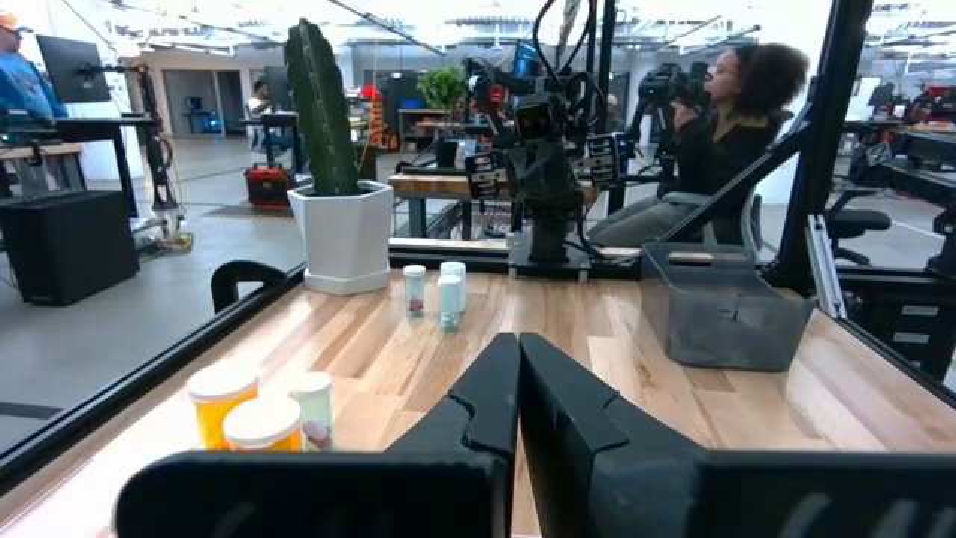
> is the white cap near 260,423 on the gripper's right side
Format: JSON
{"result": false}
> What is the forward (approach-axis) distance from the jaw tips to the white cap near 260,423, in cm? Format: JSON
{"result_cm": 15.0}
